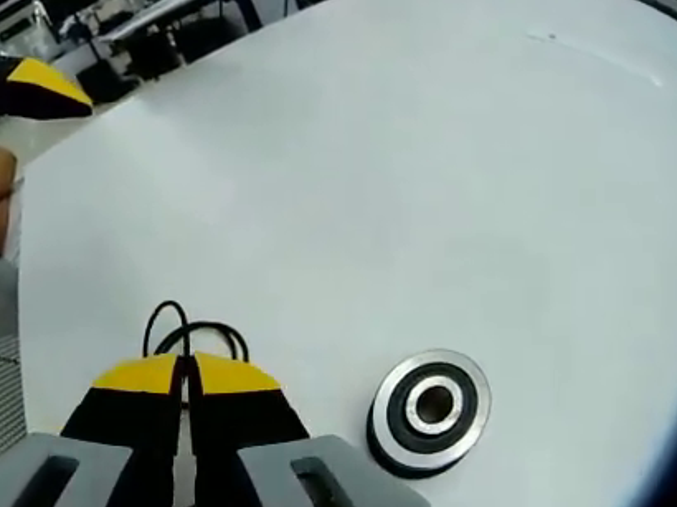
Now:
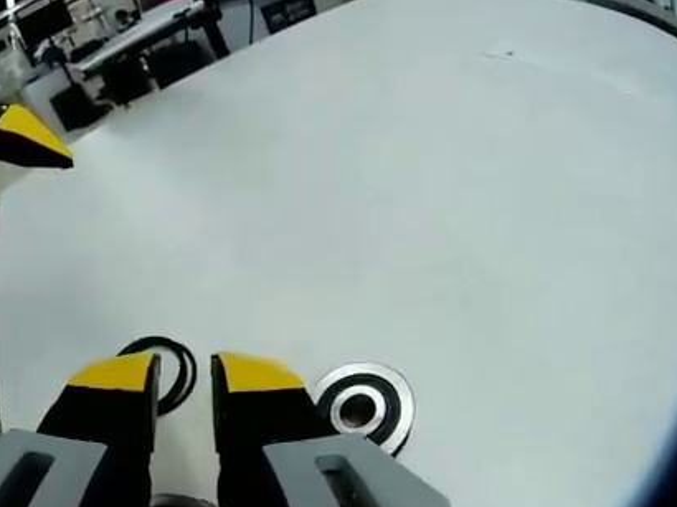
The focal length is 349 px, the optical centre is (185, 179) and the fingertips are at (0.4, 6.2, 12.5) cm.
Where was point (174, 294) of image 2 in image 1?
[206, 269]
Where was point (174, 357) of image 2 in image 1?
[219, 340]
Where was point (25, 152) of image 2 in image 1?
[42, 104]
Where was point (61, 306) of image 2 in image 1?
[91, 283]
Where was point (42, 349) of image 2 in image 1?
[70, 329]
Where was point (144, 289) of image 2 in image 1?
[176, 263]
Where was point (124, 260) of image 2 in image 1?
[158, 233]
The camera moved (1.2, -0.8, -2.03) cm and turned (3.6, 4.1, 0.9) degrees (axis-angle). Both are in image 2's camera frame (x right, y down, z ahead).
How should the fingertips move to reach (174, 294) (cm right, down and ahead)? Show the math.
Same point in image 1: (206, 269)
Lens distortion: small
With the camera's turn undone = (206, 269) rotated by (-3.6, -4.1, -0.9) degrees = (183, 292)
Parallax in x = 183 - 174 = 9 px, too small to triangulate
Estimated depth ≈ 20.0 cm
Right of the camera ≈ -0.7 cm
Down from the camera ≈ 6.9 cm
Offset = (right, down, depth) - fingertips = (-0.7, 6.9, 20.0) - (0.4, 6.2, 12.5) = (-1.1, 0.7, 7.5) cm
If I closed now, would that point be between the fingertips? no
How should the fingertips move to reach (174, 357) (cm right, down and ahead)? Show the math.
Same point in image 1: (219, 340)
Lens distortion: too large to triangulate
Estimated depth ≈ 16.3 cm
Right of the camera ≈ -0.6 cm
Down from the camera ≈ 9.1 cm
Offset = (right, down, depth) - fingertips = (-0.6, 9.1, 16.3) - (0.4, 6.2, 12.5) = (-1.0, 2.9, 3.8) cm
If I closed now, would that point be between the fingertips? no
